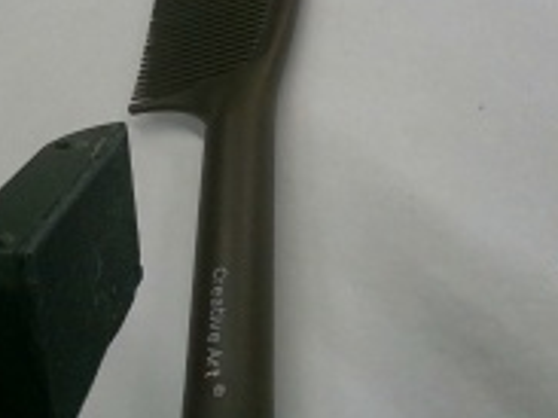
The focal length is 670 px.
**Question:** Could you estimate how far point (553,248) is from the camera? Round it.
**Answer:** 15 cm.

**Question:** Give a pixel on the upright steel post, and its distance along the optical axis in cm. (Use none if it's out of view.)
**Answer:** none

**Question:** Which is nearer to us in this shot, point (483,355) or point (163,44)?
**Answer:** Point (483,355).

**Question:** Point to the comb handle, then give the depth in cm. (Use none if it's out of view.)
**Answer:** (236,303), 14 cm

